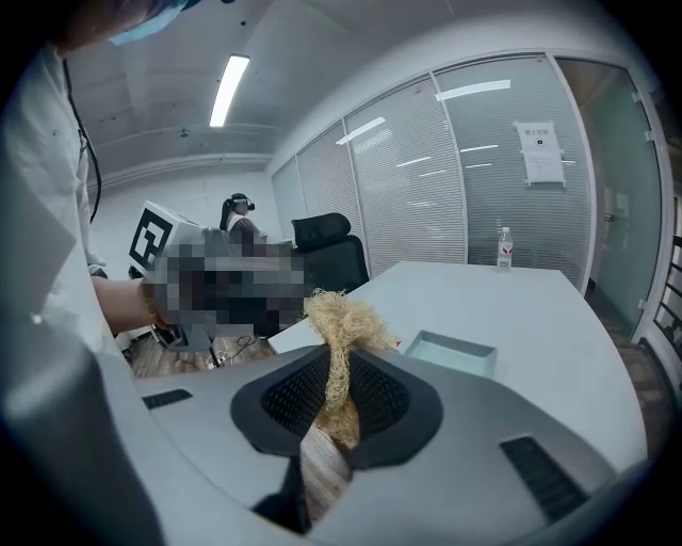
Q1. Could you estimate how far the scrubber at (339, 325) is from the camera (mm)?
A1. It's roughly 111 mm from the lens.

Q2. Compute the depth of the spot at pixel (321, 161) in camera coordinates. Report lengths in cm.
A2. Estimated at 181.3 cm.

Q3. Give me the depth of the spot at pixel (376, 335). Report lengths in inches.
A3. Roughly 4.3 in.

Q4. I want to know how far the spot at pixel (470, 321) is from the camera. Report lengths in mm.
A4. About 365 mm from the camera.

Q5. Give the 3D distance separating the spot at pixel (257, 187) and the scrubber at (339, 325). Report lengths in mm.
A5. About 3544 mm.

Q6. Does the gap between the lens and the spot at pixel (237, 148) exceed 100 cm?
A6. Yes

